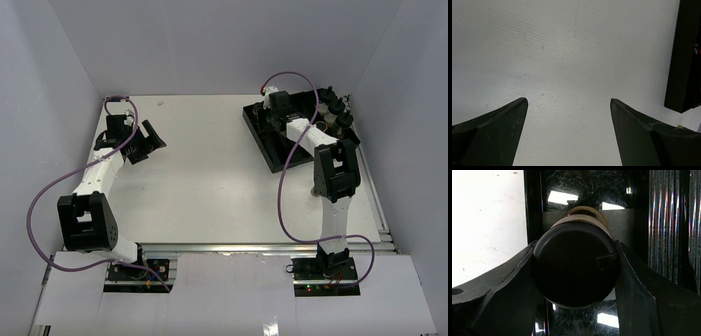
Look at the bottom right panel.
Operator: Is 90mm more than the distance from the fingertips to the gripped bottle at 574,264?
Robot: yes
